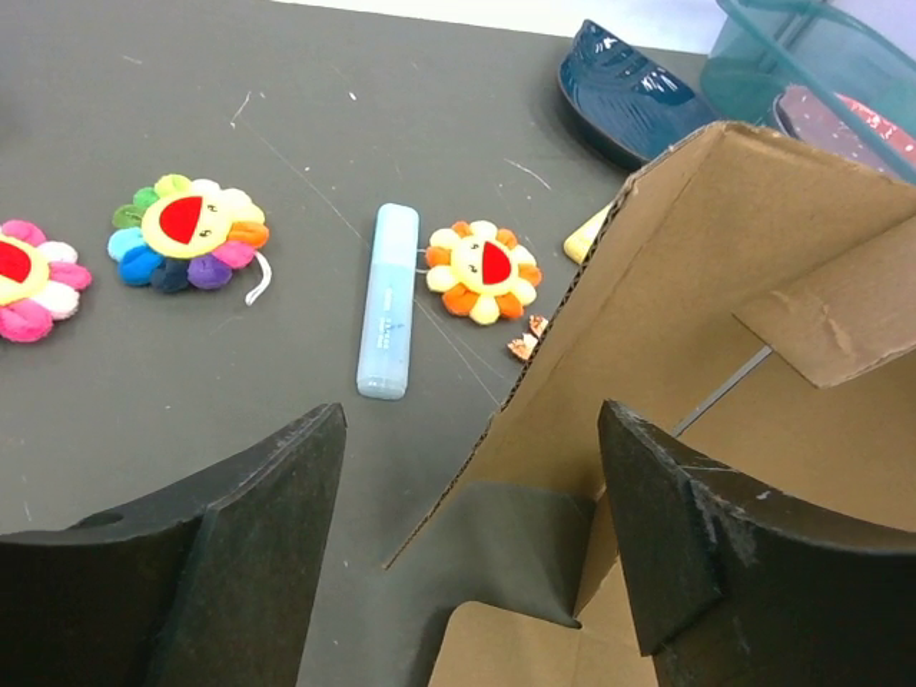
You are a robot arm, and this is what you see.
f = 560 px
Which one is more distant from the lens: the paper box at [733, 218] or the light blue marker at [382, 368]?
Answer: light blue marker
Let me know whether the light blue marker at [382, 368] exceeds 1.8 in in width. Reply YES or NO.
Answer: NO
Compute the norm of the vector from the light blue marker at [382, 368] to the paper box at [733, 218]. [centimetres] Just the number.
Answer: 16.3
